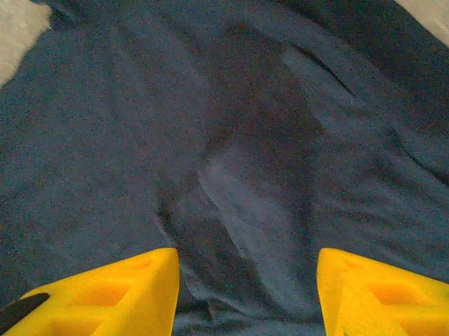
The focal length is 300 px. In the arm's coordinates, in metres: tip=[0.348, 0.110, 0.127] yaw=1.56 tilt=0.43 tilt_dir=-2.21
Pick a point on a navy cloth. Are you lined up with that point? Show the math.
Navy cloth: pixel (247, 121)
Where the gripper would land: (306, 171)
Error right in the image ≈ -0.040 m
Error up in the image ≈ 0.031 m
Image right, in the arm's axes = (cos(yaw), sin(yaw)) = (cos(1.56), sin(1.56)) = (0.011, 1.000)
Image up, in the arm's axes = (-sin(yaw), cos(yaw)) = (-1.000, 0.011)
Move = error right * image right + error up * image up = -0.040 * (0.011, 1.000) + 0.031 * (-1.000, 0.011) = (-0.031, -0.040) m
Goal = tip + move = (0.348, 0.110) + (-0.031, -0.040) = (0.317, 0.070) m
Distance to move = sqrt((-0.031)^2 + (-0.040)^2) = 0.051 m
Lined up (within 0.02 m)? 0.051 >= 0.02, so no
